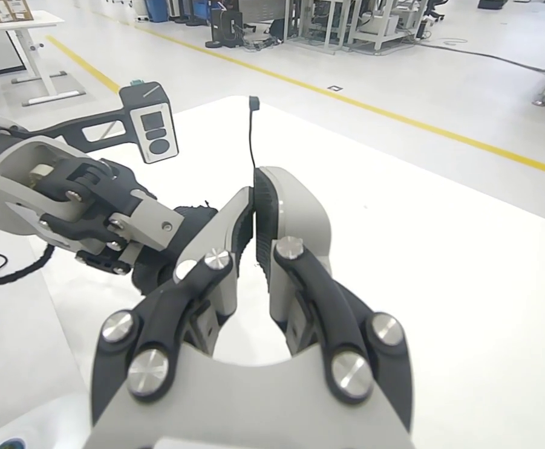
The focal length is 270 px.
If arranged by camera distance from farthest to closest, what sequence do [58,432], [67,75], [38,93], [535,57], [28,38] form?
[535,57]
[67,75]
[38,93]
[28,38]
[58,432]

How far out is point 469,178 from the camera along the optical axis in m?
1.69

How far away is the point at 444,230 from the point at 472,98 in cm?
280.7

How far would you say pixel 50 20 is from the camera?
1.76 meters

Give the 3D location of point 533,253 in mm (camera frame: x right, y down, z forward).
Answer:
(348, 33, 398)

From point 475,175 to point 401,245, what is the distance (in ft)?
5.63

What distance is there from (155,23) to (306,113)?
157.43 inches

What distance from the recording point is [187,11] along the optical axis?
13.011 feet

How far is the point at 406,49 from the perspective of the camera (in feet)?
11.26

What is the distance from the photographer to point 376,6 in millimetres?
3154

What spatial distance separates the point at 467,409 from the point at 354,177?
328mm

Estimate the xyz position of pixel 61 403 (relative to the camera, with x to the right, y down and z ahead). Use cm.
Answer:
(-39.9, 33.1, 54.1)

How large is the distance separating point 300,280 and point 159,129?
193 mm

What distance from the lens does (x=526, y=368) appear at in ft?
1.00

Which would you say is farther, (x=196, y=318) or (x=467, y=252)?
(x=467, y=252)

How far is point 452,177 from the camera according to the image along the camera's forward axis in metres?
1.69

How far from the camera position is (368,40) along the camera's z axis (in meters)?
3.30

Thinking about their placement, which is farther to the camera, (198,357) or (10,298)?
(10,298)

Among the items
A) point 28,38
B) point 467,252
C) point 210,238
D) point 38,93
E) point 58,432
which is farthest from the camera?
point 38,93

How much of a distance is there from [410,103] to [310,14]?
2378mm

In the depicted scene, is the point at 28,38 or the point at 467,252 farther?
the point at 28,38

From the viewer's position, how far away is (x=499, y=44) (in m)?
3.54

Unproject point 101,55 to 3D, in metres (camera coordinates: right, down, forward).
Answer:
(-2.202, -2.178, 3.023)
